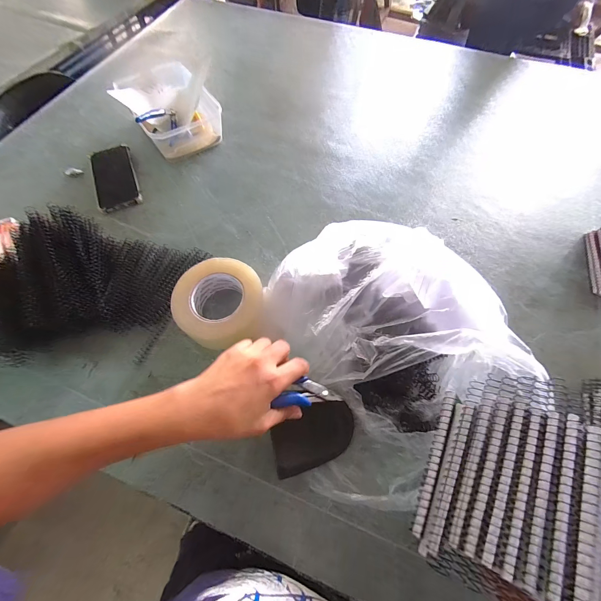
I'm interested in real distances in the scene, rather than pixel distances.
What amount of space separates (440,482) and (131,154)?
2.577 ft

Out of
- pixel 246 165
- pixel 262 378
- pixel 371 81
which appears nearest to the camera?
pixel 262 378

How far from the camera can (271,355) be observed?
286 mm

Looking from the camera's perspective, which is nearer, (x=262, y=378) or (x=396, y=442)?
(x=262, y=378)

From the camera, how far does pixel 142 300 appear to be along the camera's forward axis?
466 mm

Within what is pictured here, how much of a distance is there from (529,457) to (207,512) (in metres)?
0.36

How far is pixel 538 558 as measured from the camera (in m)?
0.20

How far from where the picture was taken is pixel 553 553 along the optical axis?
0.20 m

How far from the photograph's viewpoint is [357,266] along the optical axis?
40.1cm

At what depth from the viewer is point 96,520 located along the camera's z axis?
3.491 feet

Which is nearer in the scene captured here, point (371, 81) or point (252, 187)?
point (252, 187)

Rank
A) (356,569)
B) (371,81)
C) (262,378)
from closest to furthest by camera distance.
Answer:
(262,378) → (356,569) → (371,81)

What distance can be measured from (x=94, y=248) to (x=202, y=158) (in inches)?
12.48

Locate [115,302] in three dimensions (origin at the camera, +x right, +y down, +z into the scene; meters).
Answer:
(-0.291, 0.004, 0.450)

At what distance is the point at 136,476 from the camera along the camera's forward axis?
1.262ft

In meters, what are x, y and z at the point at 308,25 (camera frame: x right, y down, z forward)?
(0.026, -0.879, 0.917)

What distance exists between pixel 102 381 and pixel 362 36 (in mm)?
1127

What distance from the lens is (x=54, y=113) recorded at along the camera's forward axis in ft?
2.35

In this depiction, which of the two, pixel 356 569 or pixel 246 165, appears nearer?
pixel 356 569

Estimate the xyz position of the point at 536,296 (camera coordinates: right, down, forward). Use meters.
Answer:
(0.395, -0.007, 0.478)

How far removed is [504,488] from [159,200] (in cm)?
66.3

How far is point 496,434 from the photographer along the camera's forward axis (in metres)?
0.25

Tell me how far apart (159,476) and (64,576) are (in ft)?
3.72
